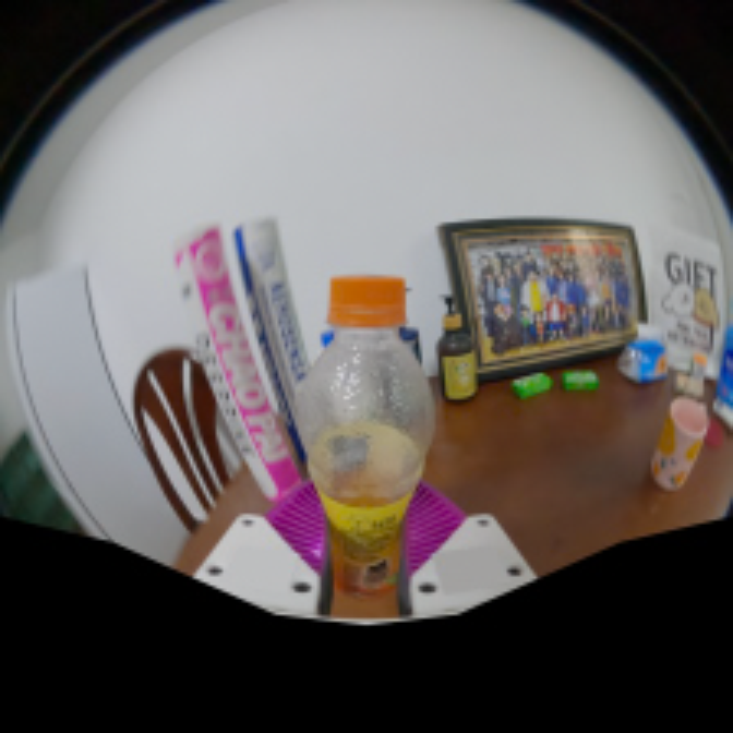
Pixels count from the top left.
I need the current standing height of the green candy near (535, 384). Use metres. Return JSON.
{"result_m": 0.03}
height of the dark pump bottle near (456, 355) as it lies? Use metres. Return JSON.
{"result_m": 0.16}
